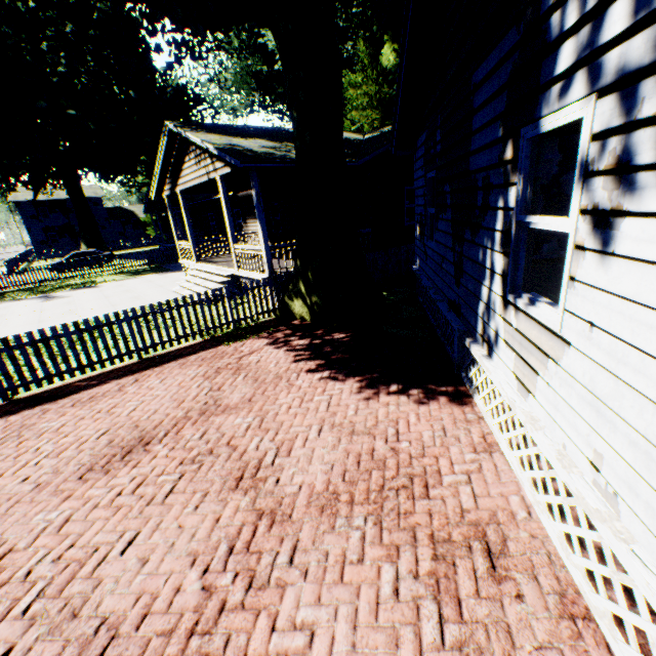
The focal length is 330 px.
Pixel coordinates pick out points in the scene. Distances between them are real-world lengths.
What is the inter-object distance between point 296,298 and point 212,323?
2.43m

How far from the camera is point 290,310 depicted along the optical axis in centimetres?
981

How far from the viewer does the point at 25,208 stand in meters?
45.8

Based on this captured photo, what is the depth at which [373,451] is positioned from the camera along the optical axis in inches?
170

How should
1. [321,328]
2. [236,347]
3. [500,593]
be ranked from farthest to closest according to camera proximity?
[321,328] > [236,347] > [500,593]

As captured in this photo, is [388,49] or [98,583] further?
[388,49]

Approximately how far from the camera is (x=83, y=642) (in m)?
2.63

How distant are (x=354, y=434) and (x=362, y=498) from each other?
1107mm

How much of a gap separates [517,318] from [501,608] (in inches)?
97.5

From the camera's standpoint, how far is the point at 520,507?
11.0 ft

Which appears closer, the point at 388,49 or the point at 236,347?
the point at 236,347

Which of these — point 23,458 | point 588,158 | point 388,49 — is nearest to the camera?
point 588,158

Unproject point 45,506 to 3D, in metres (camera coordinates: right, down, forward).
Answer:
(-3.44, 2.18, 3.99)

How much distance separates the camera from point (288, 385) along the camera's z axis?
616 cm

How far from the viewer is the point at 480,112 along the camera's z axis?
4.03 metres

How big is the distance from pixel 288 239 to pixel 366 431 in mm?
15465

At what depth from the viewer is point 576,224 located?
2293 millimetres

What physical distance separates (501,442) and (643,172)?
11.0 ft

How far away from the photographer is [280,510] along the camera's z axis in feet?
11.8

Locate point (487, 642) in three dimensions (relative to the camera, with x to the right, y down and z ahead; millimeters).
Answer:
(1157, 2280, 2381)

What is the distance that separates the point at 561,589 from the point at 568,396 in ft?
5.21

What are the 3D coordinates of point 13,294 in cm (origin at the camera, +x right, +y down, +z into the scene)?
(-1904, -202, 1988)

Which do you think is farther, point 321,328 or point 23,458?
point 321,328
